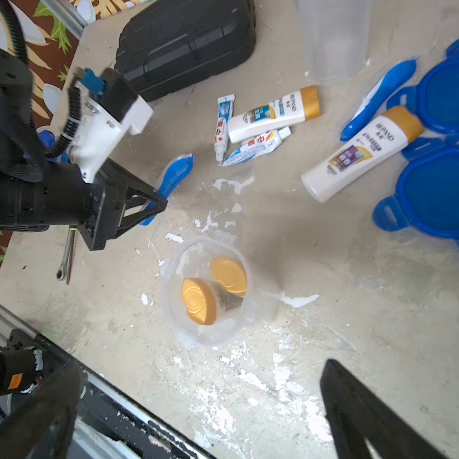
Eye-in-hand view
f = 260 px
<question>how far do the fingers have to go forward to get to the white bottle at <393, 129>
Options: 13.3 cm | 8.0 cm | 37.2 cm | 22.2 cm</question>
<answer>22.2 cm</answer>
<question>Is the gripper to the left of the blue toothbrush at <400, 74> in the image?
Options: Yes | No</question>
<answer>Yes</answer>
<question>Work out how far left or right the white bottle at <393, 129> is from the claw.
Options: 20.0 cm left | 20.0 cm right</question>
<answer>20.0 cm right</answer>
<question>Compared with the jaws, is the blue plastic clip lid at <454, 198> on the left or the right?
Options: left | right</question>
<answer>right</answer>
<question>What's the forward offset of the blue plastic clip lid at <454, 198> from the fingertips along the tool axis?
Options: 17.1 cm | 33.0 cm | 8.9 cm</question>
<answer>17.1 cm</answer>
